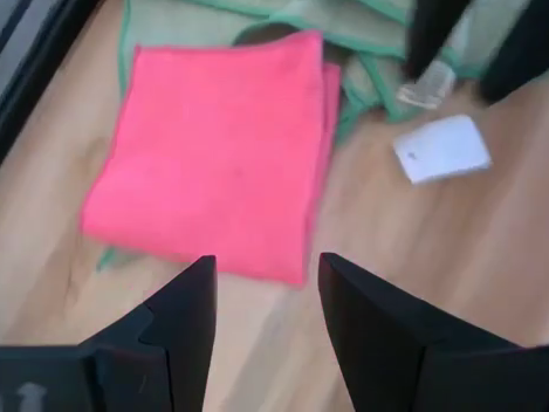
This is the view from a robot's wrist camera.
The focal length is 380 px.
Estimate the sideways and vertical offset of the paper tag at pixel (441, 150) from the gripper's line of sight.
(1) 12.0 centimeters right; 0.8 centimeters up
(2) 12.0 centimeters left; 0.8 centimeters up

1

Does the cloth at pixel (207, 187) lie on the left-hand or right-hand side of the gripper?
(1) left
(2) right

1

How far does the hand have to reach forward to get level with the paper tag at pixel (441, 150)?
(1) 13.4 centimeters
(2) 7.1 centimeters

1

